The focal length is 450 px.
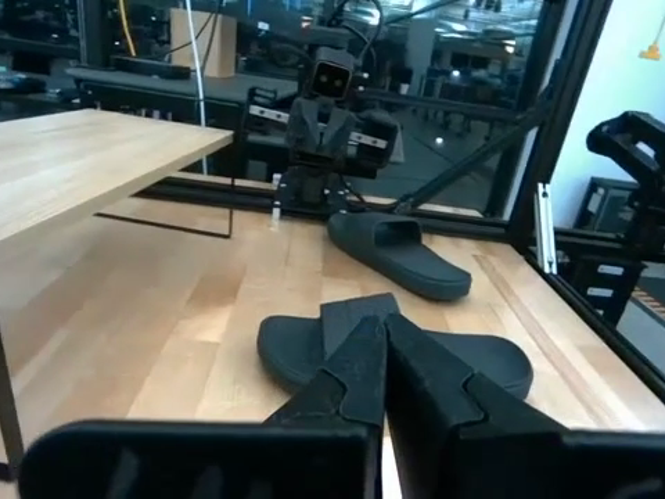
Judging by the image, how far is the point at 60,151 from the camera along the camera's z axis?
382 millimetres

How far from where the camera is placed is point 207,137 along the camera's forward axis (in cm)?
51.7

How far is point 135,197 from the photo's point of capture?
72.1cm

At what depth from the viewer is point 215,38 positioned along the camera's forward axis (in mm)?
1208

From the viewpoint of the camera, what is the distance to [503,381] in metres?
0.36

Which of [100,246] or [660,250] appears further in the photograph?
[660,250]

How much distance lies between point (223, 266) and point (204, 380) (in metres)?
0.21

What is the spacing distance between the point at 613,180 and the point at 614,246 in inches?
110.73

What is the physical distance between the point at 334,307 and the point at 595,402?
0.823 ft

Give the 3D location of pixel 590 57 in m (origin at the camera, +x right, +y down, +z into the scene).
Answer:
(0.380, -0.282, 0.658)

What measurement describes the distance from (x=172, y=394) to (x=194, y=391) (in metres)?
0.02

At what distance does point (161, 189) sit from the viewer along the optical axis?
73.5cm

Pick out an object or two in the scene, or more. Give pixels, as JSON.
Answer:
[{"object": "black slides", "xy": [355, 311]}]

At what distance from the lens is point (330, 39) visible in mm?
575

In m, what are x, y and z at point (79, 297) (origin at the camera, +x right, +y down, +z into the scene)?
(-0.255, 0.048, 0.448)

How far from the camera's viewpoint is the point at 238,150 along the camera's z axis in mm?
1032

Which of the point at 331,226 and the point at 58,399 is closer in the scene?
the point at 58,399

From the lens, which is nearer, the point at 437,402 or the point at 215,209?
the point at 437,402
